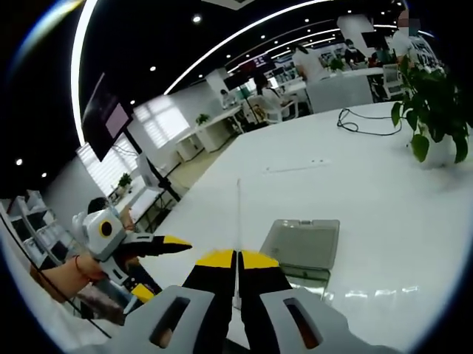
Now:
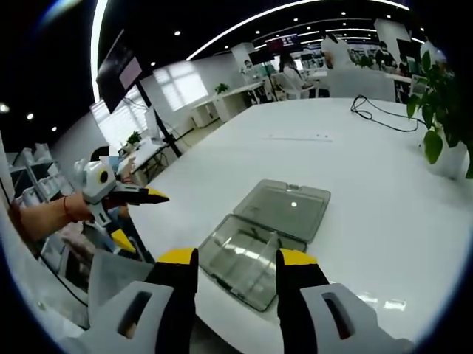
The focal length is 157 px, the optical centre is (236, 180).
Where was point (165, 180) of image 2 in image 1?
[174, 226]
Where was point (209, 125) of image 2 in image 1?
[195, 157]
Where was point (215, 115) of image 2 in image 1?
[200, 146]
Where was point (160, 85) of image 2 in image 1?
[141, 122]
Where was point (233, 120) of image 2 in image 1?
[224, 155]
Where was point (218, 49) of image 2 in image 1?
[193, 79]
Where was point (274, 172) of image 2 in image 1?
[282, 208]
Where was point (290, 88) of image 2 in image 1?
[270, 109]
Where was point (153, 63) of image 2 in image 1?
[132, 102]
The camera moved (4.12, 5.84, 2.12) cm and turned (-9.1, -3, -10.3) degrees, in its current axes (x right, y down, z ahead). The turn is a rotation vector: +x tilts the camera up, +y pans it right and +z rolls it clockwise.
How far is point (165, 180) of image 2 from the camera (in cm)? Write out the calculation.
Match in image 1: (174, 226)
Lens distortion: too large to triangulate
Depth by eye ≈ 66.9 cm
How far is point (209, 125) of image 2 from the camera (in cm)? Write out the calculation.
Match in image 1: (195, 157)
Lens distortion: small
Without the rotation = (195, 157) rotated by (9.1, 3, 10.3) degrees = (209, 125)
Shift in x = 209 - 209 = 0 px, too small to triangulate
Depth by eye ≈ 463.6 cm
